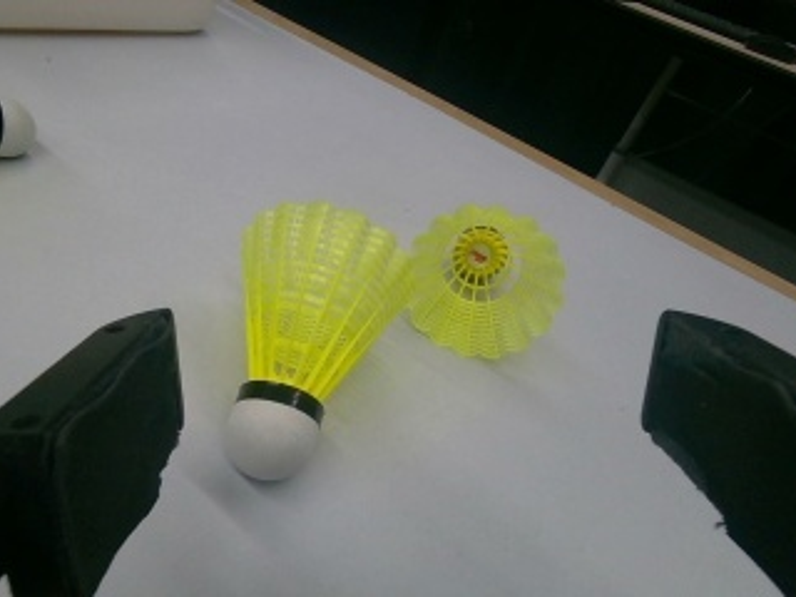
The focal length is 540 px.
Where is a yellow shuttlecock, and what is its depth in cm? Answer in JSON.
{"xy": [324, 262], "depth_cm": 17.4}
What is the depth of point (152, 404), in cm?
8.1
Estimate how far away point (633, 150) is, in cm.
155.1
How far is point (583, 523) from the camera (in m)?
0.18
